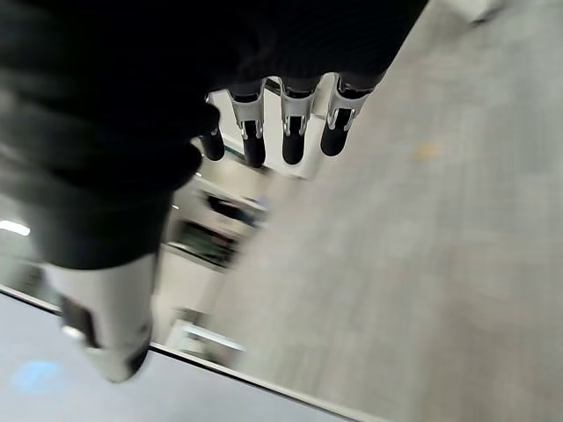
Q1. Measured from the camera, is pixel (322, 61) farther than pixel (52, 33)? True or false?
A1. True

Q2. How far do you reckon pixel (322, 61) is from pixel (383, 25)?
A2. It comes to 1.5 cm.

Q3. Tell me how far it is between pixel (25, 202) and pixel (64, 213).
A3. Roughly 1.1 cm in a straight line.

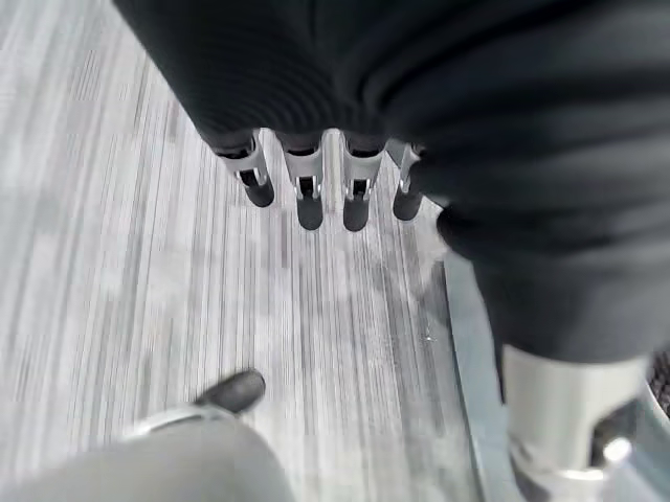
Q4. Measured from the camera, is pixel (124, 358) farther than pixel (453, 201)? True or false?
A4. True

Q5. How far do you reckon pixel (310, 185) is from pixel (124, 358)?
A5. It comes to 57.4 cm.

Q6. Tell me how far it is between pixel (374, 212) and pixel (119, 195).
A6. Roughly 51.3 cm in a straight line.

